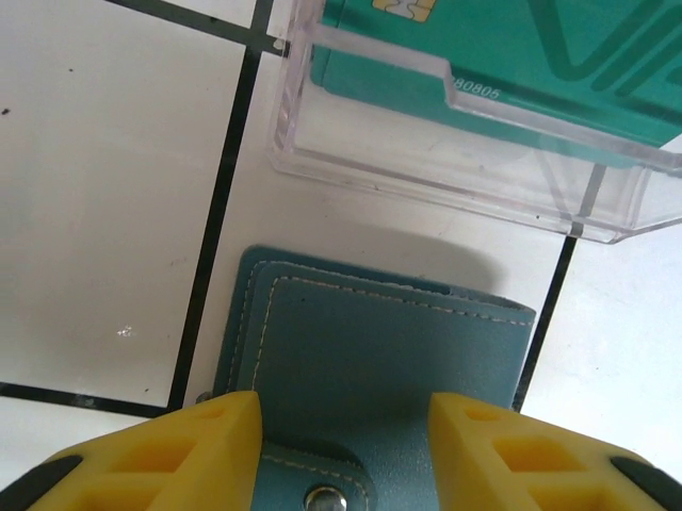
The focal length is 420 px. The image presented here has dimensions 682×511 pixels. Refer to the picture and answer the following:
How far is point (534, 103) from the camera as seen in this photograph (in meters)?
0.093

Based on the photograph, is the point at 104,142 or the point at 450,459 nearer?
the point at 450,459

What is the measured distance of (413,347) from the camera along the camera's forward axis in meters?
0.095

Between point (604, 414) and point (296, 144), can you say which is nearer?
point (296, 144)

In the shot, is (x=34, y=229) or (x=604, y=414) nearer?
(x=34, y=229)

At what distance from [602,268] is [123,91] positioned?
140 millimetres

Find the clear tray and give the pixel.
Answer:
(321, 171)

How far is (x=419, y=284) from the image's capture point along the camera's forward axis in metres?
0.114

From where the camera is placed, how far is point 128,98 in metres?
0.098

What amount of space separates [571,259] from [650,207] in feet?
0.096

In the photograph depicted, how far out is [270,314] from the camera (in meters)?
0.091

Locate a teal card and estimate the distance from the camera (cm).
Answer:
[597,75], 8.6 cm

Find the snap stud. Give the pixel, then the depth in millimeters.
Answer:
[317, 496], 92 millimeters

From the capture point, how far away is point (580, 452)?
0.212 ft

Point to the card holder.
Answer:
(373, 352)

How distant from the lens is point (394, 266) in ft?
0.380

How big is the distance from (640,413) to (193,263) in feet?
0.483

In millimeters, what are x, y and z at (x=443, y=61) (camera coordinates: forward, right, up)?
(84, 21, 40)

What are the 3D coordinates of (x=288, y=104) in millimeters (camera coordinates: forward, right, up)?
(103, -12, 37)

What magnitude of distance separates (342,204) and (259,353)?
44mm

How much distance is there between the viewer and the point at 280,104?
0.103m
